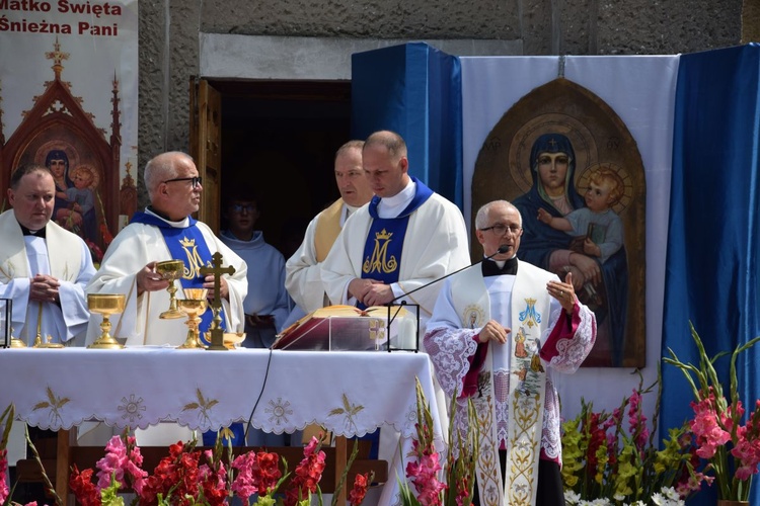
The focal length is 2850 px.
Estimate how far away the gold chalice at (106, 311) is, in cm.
1180.5
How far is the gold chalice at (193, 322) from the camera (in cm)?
1174.2
